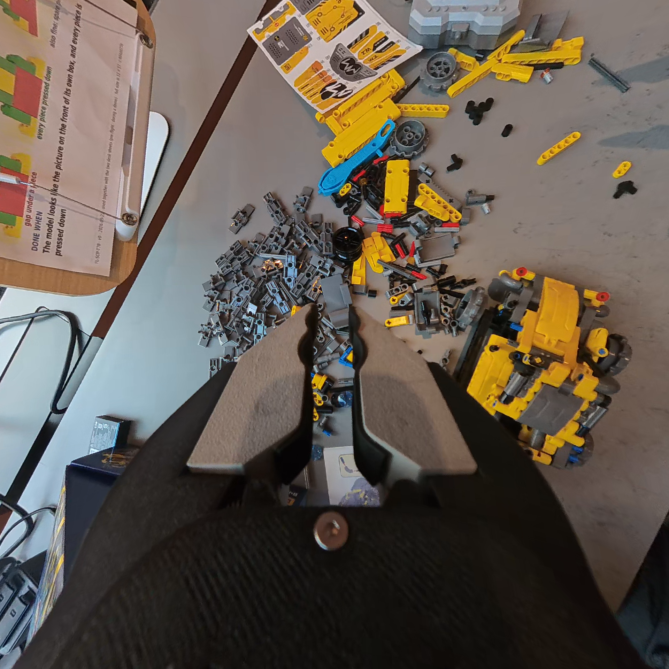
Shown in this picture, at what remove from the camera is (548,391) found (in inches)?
7.07

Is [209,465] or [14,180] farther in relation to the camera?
[14,180]

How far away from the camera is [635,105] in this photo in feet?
0.883

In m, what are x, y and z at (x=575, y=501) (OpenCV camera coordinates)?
(0.213, 0.147, 0.248)

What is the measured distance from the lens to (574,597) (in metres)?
0.045

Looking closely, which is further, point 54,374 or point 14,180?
point 54,374

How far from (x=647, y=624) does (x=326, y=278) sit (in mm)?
501

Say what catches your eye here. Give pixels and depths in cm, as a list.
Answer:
- sticker sheet (333, 51): 32.9 cm
- table (578, 236): 26.8 cm
- grey panel (338, 298): 29.5 cm

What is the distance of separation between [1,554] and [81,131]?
0.489 metres

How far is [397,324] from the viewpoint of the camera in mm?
283

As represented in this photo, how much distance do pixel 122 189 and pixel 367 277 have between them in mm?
251

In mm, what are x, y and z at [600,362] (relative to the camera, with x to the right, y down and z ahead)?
(216, 23, 227)

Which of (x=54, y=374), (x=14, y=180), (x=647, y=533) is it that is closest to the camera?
(x=14, y=180)

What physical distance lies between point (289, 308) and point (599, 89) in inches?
14.87

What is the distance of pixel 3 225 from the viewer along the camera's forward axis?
216 millimetres

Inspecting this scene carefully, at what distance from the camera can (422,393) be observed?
0.272 feet

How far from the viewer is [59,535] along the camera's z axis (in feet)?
0.644

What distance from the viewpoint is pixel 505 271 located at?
260 millimetres
